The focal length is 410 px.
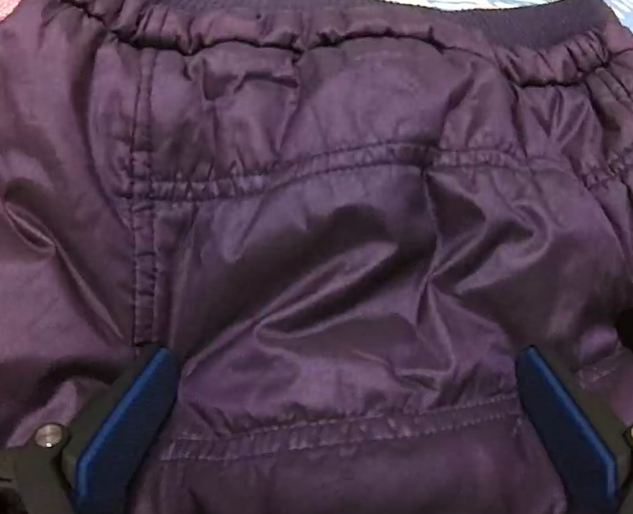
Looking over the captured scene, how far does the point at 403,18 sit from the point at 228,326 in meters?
0.127

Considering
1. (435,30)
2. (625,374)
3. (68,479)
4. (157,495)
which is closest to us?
(68,479)

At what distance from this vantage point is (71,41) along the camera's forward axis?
0.108 m

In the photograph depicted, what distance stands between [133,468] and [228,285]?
0.053 metres

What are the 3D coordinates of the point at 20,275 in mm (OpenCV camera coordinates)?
(-84, 6, 92)

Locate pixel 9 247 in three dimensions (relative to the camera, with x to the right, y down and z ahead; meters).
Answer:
(-0.090, -0.001, 0.093)

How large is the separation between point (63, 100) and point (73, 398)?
0.090 meters

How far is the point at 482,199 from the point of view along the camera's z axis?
0.110 metres

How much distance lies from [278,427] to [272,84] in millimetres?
101

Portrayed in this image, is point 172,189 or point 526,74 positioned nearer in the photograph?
point 172,189

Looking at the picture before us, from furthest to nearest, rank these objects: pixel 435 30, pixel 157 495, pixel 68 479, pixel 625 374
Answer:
pixel 435 30, pixel 625 374, pixel 157 495, pixel 68 479

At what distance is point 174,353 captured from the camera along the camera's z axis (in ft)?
0.333

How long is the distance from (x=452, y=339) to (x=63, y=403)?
107mm

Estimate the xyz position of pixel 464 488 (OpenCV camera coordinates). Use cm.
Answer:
(3.5, 5.8, 8.4)

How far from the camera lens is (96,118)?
0.111 meters

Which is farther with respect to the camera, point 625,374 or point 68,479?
point 625,374

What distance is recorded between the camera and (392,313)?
0.104 metres

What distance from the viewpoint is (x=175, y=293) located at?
108mm

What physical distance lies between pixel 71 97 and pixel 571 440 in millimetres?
167

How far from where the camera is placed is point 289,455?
8.7cm

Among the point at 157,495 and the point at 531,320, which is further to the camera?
the point at 531,320

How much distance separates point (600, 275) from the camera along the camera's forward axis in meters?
0.111

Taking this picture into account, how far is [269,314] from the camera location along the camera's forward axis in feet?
0.342
